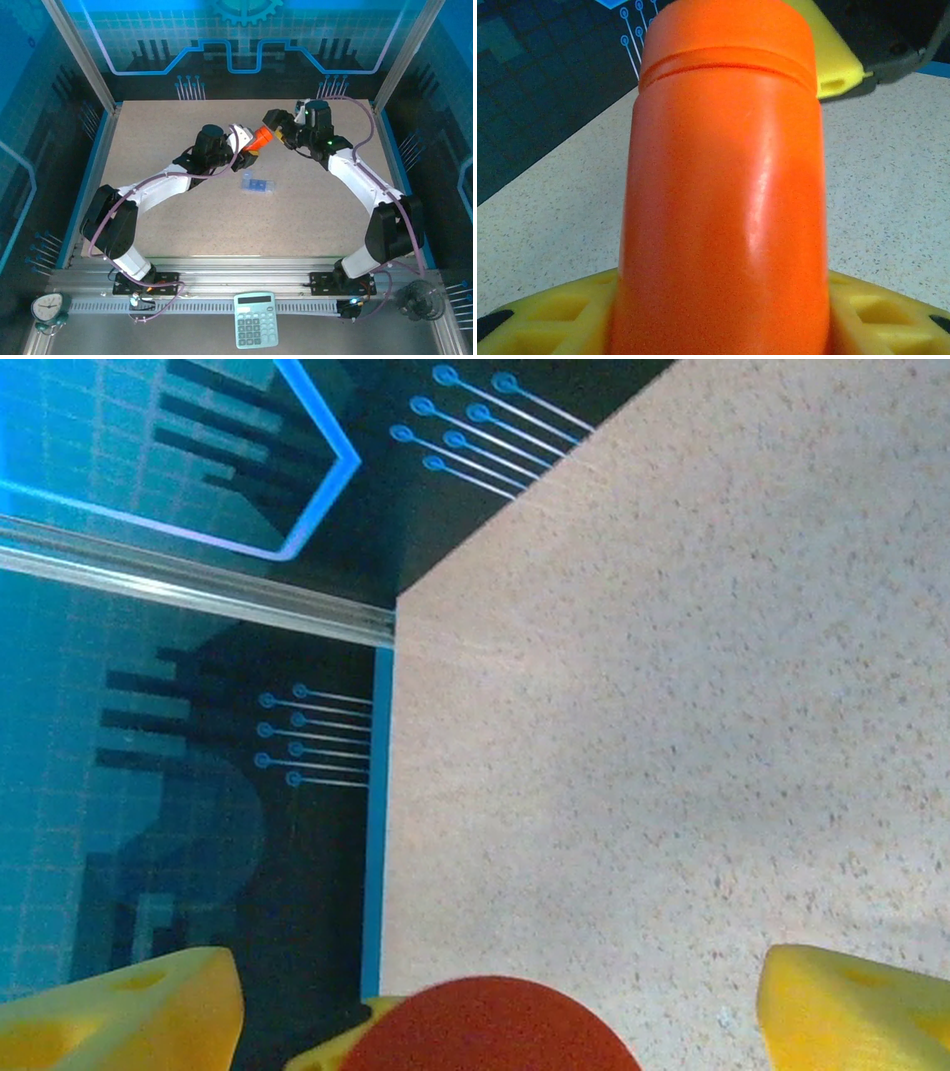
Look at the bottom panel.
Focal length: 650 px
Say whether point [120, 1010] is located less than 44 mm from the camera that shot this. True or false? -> False.
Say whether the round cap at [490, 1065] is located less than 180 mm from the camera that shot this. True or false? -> True.
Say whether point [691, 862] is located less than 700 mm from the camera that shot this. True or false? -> True.
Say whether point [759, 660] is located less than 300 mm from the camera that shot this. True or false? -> False.
